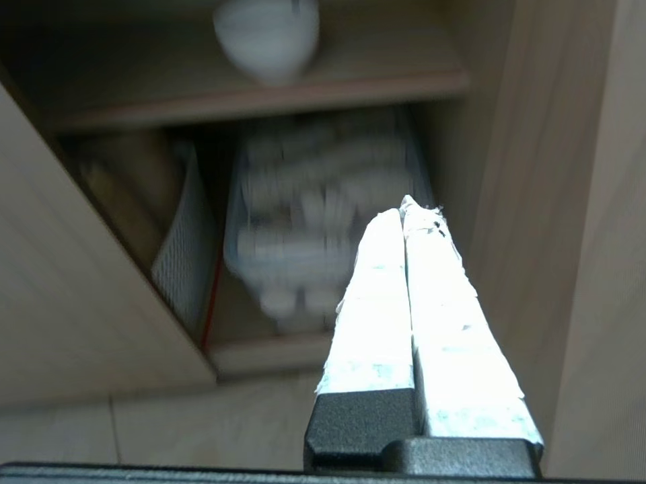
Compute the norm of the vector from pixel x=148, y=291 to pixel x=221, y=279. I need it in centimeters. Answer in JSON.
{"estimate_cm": 33}
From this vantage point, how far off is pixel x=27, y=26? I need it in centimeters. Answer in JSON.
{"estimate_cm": 66}
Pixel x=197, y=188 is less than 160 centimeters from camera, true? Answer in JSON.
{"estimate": true}
